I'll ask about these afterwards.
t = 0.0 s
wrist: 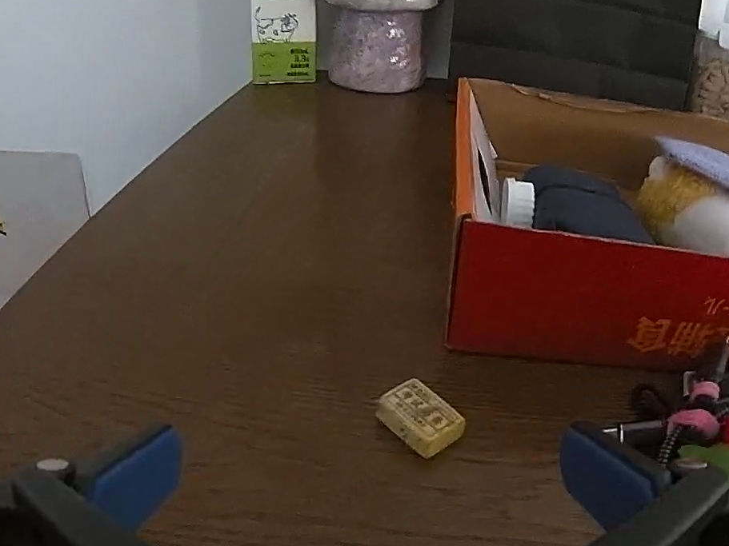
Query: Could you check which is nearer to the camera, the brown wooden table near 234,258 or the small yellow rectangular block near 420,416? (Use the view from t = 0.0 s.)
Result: The small yellow rectangular block
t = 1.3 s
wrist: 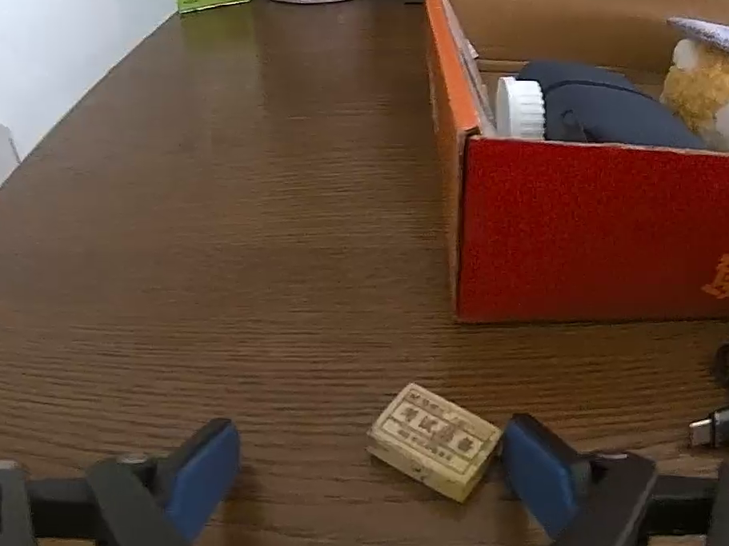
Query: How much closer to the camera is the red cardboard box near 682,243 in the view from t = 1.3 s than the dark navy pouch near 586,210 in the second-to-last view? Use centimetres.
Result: 15.1 cm
